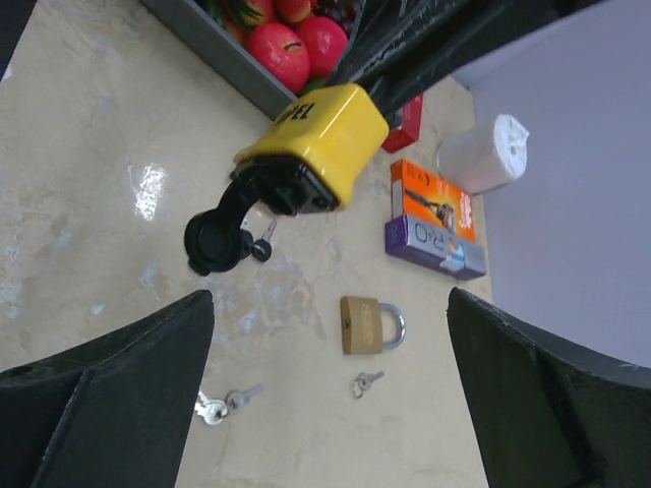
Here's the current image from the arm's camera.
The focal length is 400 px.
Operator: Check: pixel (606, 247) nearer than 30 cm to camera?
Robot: no
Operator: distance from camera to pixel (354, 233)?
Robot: Close to 52.1 cm.
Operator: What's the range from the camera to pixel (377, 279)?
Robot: Around 52.7 cm.
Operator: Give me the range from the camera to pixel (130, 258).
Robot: 34.0 cm, roughly.
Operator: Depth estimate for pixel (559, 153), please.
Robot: I'd say 67.5 cm.
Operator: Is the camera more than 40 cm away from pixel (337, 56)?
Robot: yes
